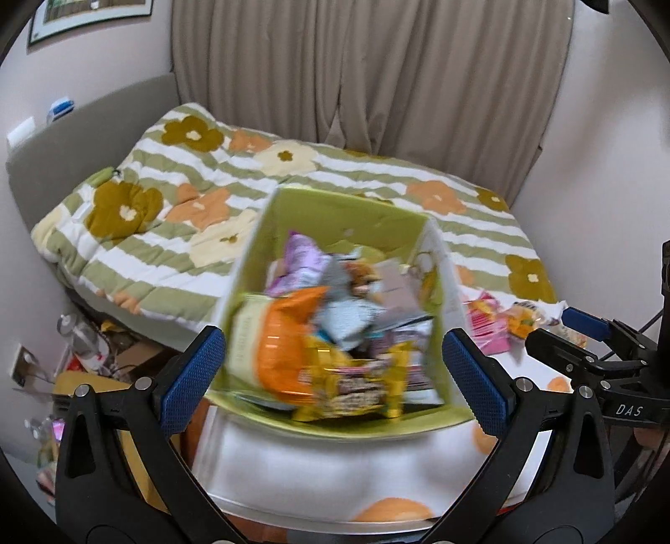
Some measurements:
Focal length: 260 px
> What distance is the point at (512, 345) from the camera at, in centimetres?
41.1
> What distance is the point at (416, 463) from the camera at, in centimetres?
24.5
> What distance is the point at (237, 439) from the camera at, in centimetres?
23.2
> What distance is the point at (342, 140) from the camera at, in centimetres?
128.4
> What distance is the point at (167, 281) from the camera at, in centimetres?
55.7
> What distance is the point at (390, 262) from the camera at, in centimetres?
38.2
